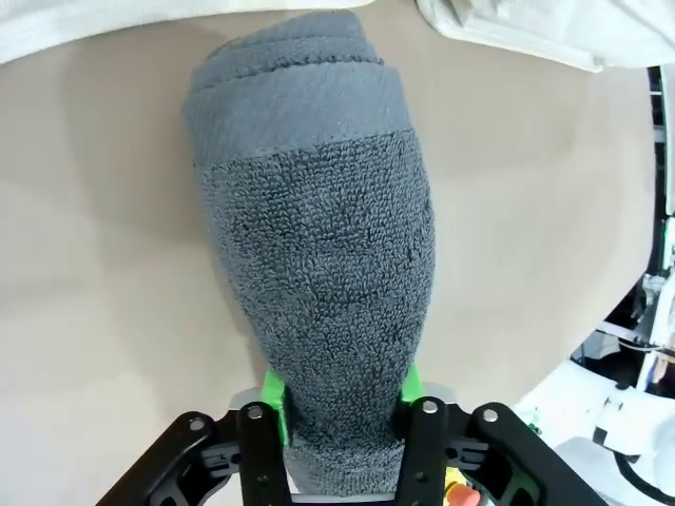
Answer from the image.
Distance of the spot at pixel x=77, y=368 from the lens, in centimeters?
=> Depth: 13.3 cm.
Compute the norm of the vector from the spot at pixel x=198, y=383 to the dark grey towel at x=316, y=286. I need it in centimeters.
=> ~9.7 cm
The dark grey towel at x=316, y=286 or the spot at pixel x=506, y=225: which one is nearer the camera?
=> Pretty sure it's the dark grey towel at x=316, y=286.
